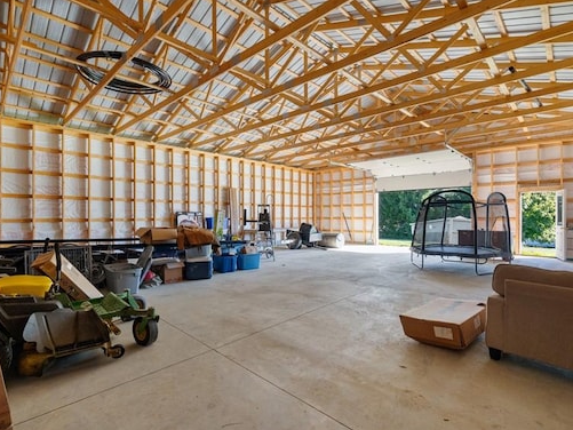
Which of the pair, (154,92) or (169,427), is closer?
(169,427)

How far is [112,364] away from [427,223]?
339 inches

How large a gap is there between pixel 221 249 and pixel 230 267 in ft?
1.76

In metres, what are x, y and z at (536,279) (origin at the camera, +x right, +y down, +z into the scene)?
(2.23, 0.58, 2.76)

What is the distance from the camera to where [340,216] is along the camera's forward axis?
54.0ft

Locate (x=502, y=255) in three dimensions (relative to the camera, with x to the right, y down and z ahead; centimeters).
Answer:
(525, 100, 754)

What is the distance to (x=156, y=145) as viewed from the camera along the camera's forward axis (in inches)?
424

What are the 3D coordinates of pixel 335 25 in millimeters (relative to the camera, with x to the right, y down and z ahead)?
(945, -3667, 5997)

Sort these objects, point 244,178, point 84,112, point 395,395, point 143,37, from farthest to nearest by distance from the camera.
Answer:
point 244,178
point 84,112
point 143,37
point 395,395

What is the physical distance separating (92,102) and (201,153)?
422 centimetres

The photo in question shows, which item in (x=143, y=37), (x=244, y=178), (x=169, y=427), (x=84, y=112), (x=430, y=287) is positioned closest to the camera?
(x=169, y=427)

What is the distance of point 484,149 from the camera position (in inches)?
468

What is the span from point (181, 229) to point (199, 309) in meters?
2.39

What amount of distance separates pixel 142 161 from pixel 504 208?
1111cm

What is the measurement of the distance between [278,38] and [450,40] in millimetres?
3052

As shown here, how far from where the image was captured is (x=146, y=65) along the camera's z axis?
511 centimetres

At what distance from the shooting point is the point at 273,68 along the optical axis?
28.2 feet

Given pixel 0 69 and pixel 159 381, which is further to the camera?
pixel 0 69

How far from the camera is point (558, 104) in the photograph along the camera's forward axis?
275 inches

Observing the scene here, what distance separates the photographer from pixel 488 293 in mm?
5448

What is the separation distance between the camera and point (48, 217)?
337 inches

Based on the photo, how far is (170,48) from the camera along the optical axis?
22.7 feet

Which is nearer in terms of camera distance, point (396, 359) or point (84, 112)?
point (396, 359)
